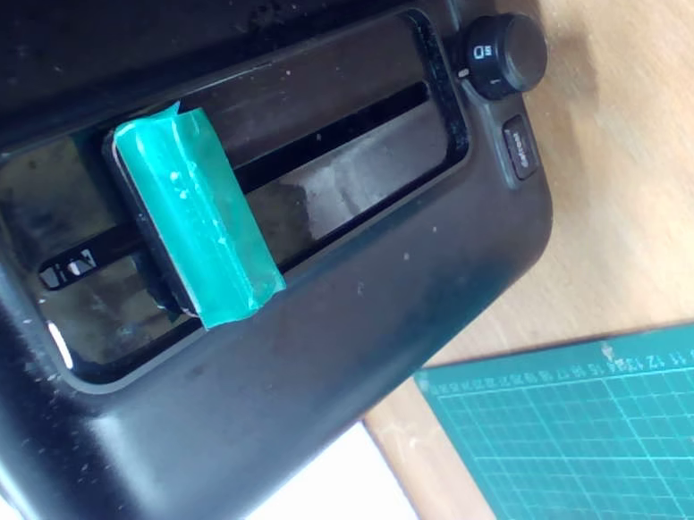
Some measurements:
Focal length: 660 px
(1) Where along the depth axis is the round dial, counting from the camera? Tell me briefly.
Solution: Looks like 26.3 cm.
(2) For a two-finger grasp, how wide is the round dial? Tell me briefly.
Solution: 3.7 cm wide.
